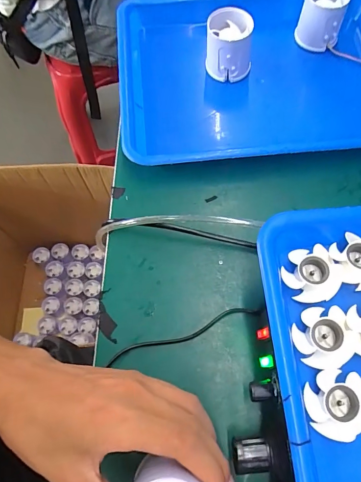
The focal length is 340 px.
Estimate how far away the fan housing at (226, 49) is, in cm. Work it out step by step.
Edge pixels: (231, 6), (227, 82)
Physical size ≈ 8.9 cm
Size in the image = sqrt((231 - 227)^2 + (82 - 6)^2) = 76 px
Distance from the camera = focal length * physical size / size in the image = 340 * 8.9 / 76 = 39.8 cm
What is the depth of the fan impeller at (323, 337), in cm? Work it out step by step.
Edge pixels: (291, 338), (355, 338)
Physical size ≈ 4.6 cm
Size in the image = 355 - 291 = 64 px
Distance from the camera = focal length * physical size / size in the image = 340 * 4.6 / 64 = 24.4 cm
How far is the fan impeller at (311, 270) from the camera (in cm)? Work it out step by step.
Edge pixels: (280, 273), (342, 273)
Physical size ≈ 4.8 cm
Size in the image = 342 - 280 = 62 px
Distance from the camera = focal length * physical size / size in the image = 340 * 4.8 / 62 = 26.3 cm
